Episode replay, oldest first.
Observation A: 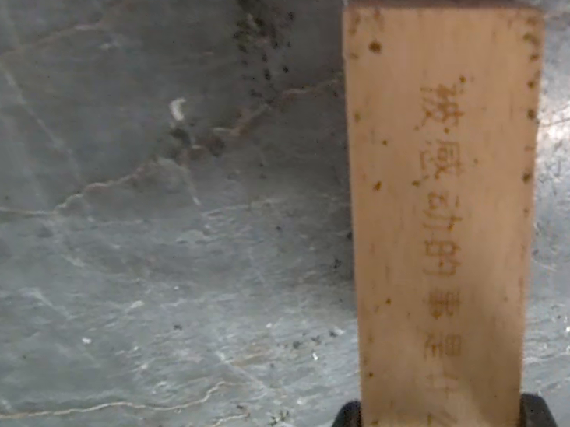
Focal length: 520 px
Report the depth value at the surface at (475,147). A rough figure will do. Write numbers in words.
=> Six centimetres.
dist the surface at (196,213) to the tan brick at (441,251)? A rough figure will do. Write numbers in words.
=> Five centimetres.
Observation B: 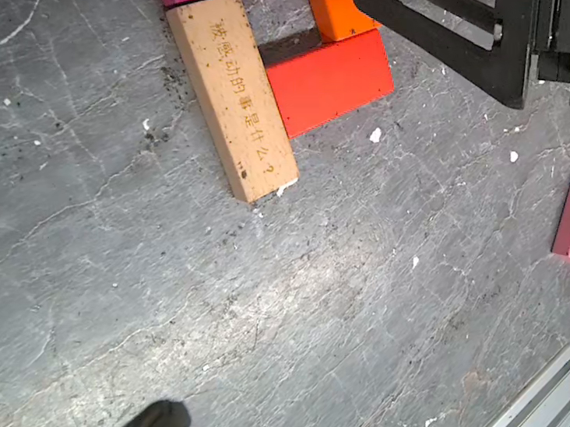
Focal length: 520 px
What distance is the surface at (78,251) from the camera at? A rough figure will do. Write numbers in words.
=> Twenty-two centimetres.
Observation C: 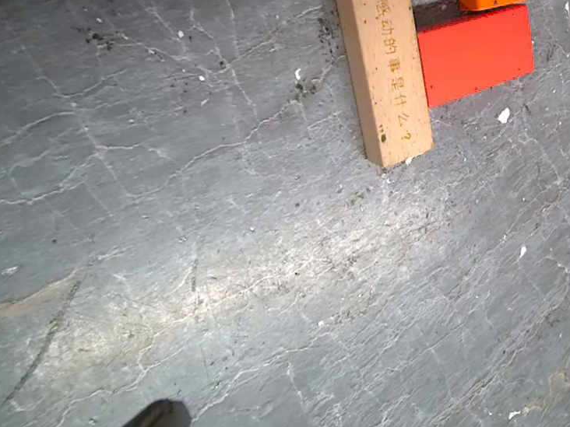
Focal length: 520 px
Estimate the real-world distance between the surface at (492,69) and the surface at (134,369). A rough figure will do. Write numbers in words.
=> Seventeen centimetres.
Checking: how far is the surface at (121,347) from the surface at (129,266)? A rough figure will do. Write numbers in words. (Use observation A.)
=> Two centimetres.
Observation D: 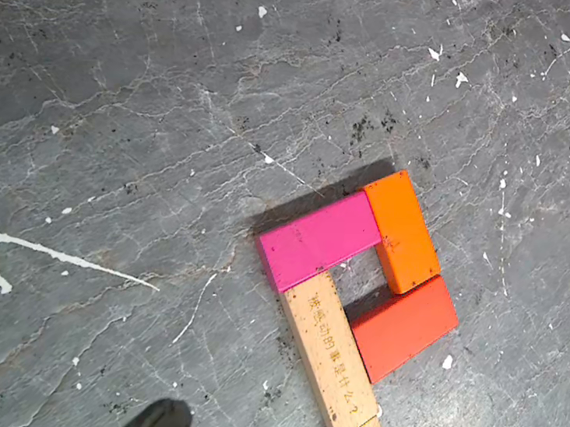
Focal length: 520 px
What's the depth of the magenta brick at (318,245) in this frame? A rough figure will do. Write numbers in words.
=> Twenty-eight centimetres.
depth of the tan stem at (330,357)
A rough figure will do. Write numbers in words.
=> Twenty-eight centimetres.
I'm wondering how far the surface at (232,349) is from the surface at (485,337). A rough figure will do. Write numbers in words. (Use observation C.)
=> Thirteen centimetres.
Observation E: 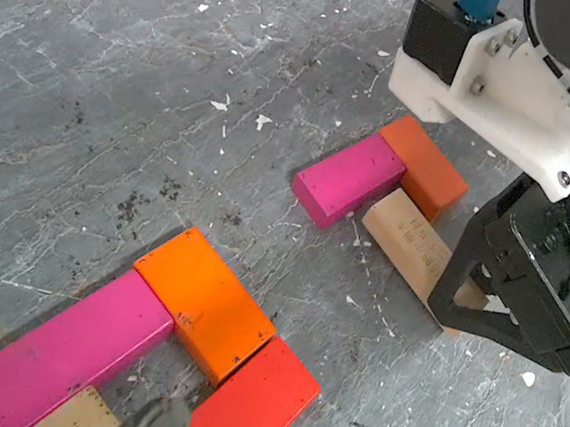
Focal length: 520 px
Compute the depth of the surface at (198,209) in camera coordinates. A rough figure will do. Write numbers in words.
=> Twenty-eight centimetres.
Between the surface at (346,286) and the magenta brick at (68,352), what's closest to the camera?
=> The magenta brick at (68,352).
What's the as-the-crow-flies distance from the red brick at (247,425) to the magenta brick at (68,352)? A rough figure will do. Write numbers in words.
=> Seven centimetres.
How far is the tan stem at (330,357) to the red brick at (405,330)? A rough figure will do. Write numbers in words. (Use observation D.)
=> Four centimetres.
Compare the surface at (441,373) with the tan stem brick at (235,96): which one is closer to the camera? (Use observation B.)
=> The tan stem brick at (235,96).
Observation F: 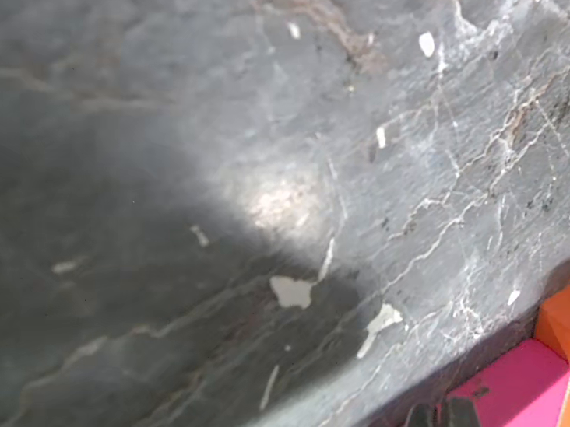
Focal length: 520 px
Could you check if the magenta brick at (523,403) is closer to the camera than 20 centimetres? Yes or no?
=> Yes.
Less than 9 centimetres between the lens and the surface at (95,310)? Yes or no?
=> Yes.
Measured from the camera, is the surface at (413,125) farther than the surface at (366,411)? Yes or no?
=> No.
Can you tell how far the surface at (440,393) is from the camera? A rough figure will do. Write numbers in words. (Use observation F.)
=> Twelve centimetres.
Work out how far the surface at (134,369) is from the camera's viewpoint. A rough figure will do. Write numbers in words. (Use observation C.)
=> Twenty-one centimetres.
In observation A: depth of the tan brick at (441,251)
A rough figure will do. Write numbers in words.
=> Seven centimetres.
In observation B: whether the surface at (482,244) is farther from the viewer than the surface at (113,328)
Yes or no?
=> Yes.
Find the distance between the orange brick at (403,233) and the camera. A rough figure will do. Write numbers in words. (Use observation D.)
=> Twenty-nine centimetres.
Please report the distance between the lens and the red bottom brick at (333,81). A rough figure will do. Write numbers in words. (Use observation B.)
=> Twenty-three centimetres.
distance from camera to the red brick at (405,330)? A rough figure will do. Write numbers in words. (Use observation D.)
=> Twenty-nine centimetres.
